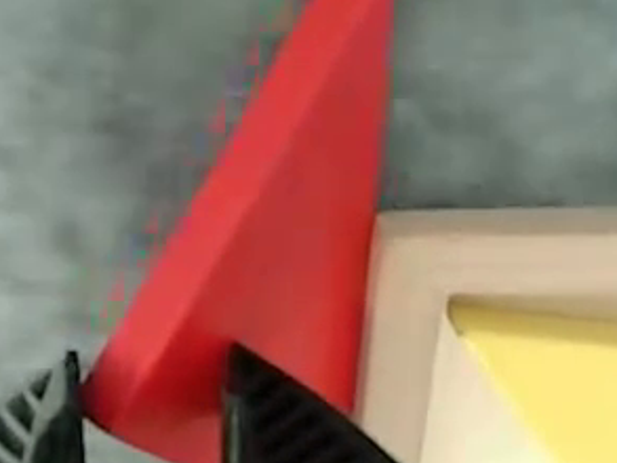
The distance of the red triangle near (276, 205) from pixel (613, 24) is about 5.2 centimetres.
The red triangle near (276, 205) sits 12.1 centimetres from the camera.
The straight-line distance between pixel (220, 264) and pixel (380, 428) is 5.0 centimetres.
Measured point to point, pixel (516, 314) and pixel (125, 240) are 6.1 centimetres apart.
